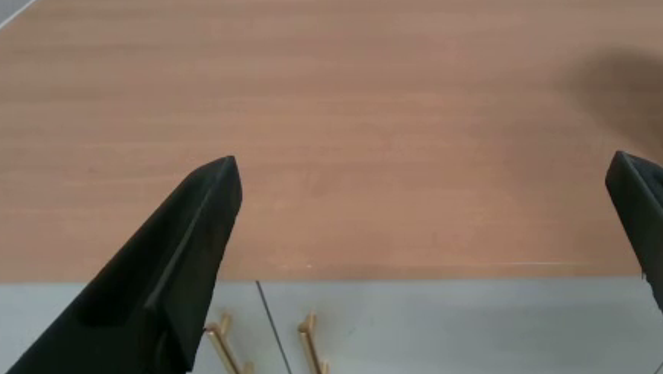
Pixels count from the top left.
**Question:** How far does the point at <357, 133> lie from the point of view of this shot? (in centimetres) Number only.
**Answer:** 51.6

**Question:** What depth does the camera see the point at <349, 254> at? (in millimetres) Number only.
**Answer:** 398

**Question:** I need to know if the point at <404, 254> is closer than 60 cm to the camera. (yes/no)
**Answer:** Yes.

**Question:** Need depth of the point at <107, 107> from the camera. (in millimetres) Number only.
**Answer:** 593

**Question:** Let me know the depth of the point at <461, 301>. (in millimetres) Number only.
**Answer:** 419

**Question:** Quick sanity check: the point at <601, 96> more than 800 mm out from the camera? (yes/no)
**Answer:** No.

